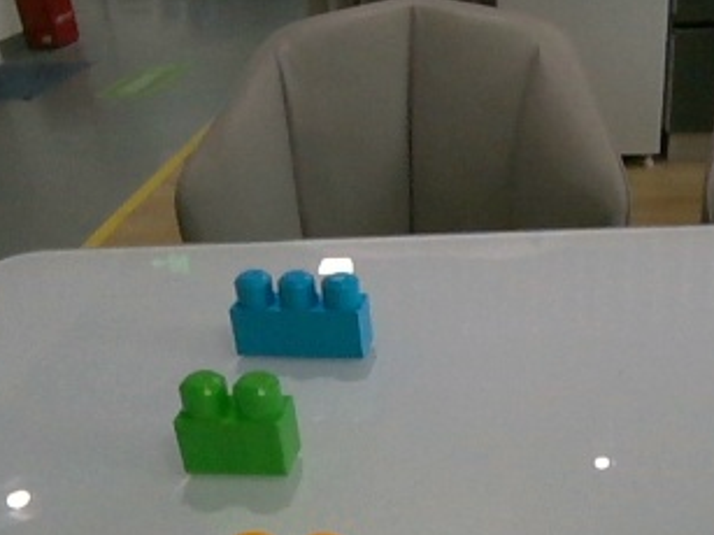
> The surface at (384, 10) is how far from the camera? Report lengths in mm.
1042 mm
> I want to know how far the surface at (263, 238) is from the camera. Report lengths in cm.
106.4 cm
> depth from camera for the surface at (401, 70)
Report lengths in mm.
1038 mm
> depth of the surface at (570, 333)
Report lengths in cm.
69.3 cm
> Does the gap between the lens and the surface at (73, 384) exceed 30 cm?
Yes
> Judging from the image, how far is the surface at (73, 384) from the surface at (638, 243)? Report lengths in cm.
50.6 cm
